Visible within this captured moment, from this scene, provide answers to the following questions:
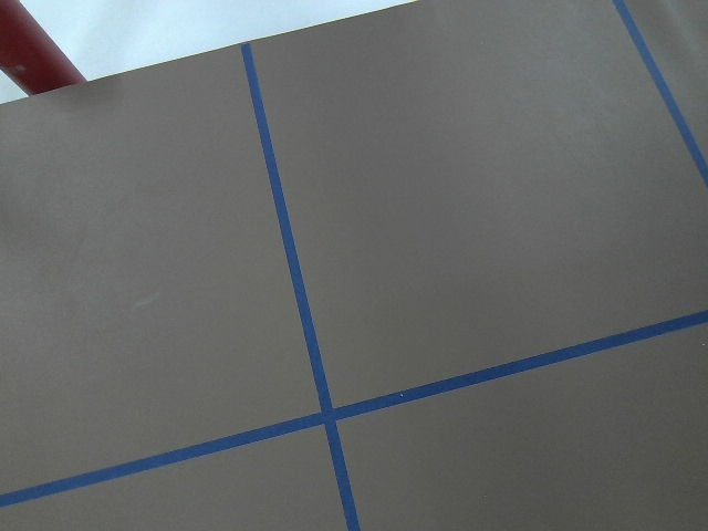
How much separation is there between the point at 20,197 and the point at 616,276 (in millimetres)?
590

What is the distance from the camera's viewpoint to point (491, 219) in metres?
0.491

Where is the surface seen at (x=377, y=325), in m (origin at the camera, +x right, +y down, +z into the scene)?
(0.022, 0.053, 0.469)

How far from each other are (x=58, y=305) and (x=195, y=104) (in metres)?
0.244

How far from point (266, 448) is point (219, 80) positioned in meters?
0.379

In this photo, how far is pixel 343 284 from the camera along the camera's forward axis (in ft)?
1.577

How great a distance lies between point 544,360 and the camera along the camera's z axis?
45.3cm

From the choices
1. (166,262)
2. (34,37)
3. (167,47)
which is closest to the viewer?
(166,262)

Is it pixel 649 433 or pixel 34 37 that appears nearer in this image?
pixel 649 433

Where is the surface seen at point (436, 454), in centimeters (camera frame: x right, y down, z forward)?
(7.0, 15.9, 43.7)

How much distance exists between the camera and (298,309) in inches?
18.77

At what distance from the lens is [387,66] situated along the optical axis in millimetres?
543

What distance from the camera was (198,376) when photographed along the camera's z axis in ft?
1.523

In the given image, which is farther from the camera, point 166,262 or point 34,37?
point 34,37

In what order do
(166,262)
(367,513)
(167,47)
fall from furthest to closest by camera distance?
(167,47)
(166,262)
(367,513)

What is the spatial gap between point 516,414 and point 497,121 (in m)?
0.285

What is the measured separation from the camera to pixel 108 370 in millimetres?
470

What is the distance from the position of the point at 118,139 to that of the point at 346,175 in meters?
0.243

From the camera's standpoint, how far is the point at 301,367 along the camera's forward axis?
462 mm

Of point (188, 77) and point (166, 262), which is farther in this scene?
point (188, 77)

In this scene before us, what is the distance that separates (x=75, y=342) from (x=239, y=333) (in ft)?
0.507

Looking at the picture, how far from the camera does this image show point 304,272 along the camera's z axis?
0.486m

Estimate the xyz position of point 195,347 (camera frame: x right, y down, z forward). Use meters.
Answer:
(-0.146, 0.074, 0.471)
